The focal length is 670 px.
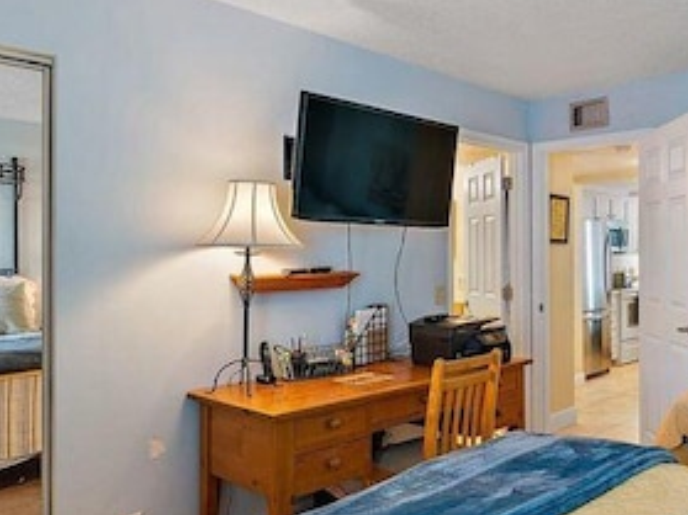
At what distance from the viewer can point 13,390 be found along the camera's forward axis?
2.71 meters

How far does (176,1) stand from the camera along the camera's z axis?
2972 millimetres

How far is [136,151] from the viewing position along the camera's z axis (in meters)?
2.90

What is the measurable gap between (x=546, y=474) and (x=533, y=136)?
10.4ft

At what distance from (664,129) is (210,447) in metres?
2.80

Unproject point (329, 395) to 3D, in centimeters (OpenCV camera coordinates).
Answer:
(-3, 55, 278)

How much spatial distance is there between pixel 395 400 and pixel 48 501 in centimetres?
128

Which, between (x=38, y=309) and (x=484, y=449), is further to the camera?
(x=38, y=309)

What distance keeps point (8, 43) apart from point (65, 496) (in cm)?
161

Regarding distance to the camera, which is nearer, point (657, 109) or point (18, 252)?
point (18, 252)

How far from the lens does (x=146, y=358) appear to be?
2938 millimetres

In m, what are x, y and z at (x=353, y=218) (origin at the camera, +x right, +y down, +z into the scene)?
(0.08, -0.18, 3.17)

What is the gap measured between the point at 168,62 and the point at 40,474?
63.7 inches

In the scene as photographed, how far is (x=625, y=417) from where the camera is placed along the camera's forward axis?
16.1ft

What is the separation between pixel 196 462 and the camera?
3.07m

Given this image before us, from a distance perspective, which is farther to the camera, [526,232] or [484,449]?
[526,232]

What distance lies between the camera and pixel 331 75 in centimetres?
344

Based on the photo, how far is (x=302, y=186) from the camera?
2.98 metres

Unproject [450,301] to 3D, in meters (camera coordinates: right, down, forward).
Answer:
(0.67, 0.27, 4.05)

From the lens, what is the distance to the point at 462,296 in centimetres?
495

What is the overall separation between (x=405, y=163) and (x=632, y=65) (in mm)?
1463

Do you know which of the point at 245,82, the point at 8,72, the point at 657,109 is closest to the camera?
the point at 8,72

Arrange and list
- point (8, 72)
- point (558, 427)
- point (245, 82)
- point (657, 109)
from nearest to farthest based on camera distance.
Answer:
point (8, 72), point (245, 82), point (657, 109), point (558, 427)
